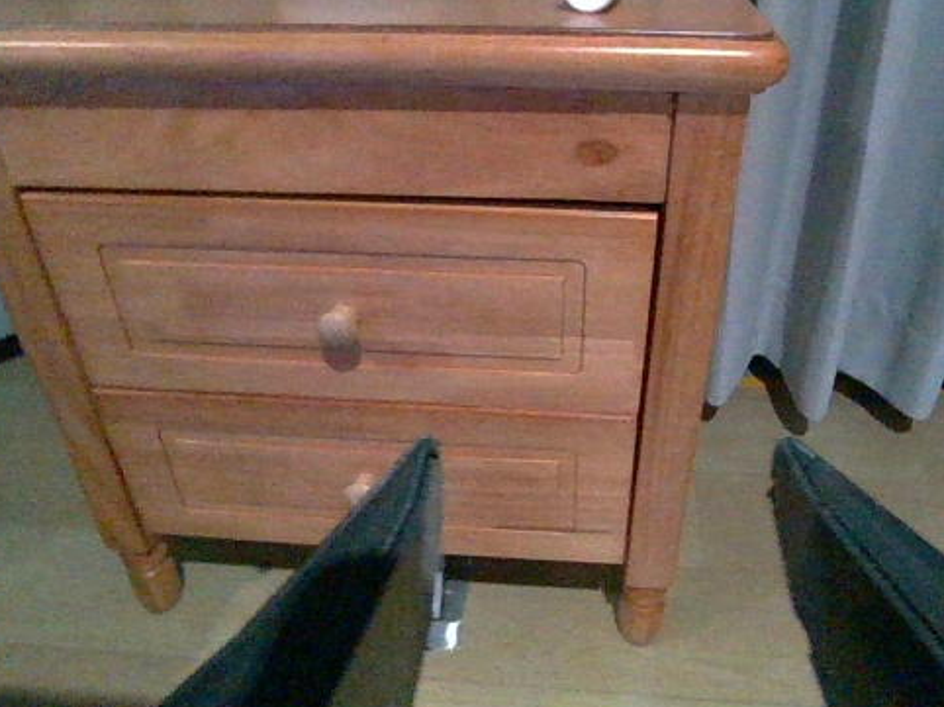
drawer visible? Yes
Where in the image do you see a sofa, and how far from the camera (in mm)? Not in view
